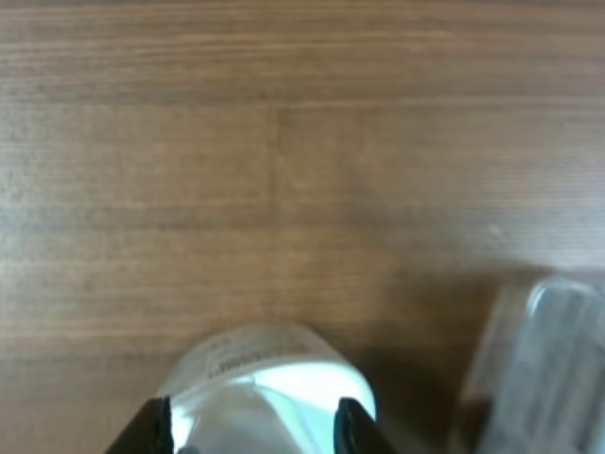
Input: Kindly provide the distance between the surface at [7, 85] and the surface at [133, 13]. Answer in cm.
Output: 5.9 cm
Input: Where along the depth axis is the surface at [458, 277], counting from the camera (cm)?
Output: 23.8 cm
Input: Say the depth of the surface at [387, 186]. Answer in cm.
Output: 23.3 cm
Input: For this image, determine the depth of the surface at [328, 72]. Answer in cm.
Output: 22.9 cm
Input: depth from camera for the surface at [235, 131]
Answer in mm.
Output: 220 mm
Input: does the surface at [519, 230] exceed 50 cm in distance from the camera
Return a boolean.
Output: False
